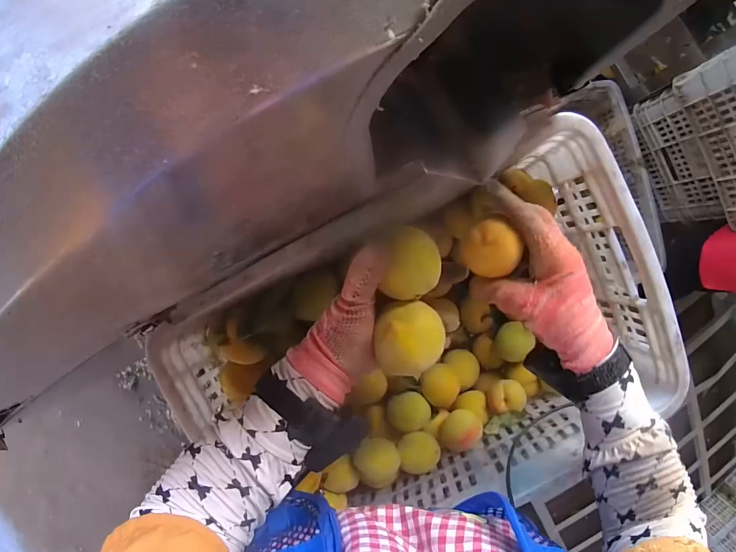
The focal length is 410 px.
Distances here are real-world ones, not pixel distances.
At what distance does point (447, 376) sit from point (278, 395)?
0.291 metres

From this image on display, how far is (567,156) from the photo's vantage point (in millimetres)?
422

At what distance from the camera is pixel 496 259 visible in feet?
1.048

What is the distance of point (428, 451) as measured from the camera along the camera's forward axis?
497 mm

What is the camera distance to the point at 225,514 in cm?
27.5

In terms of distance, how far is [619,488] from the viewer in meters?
0.277

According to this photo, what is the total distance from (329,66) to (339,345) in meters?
0.246

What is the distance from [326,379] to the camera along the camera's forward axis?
327 mm

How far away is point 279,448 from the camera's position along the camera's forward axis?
0.307 metres

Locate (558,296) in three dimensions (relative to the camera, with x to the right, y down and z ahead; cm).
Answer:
(14.9, 1.5, 29.9)

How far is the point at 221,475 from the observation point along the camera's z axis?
283 millimetres

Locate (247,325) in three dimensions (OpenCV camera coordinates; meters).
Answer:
(-0.129, 0.052, 0.427)

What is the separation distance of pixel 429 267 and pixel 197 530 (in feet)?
0.854

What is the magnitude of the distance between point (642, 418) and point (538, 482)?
0.145 metres

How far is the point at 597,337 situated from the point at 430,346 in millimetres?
139

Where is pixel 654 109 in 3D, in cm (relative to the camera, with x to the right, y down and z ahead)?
(71.7, -42.9, 79.3)

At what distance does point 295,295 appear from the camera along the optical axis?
0.484 metres
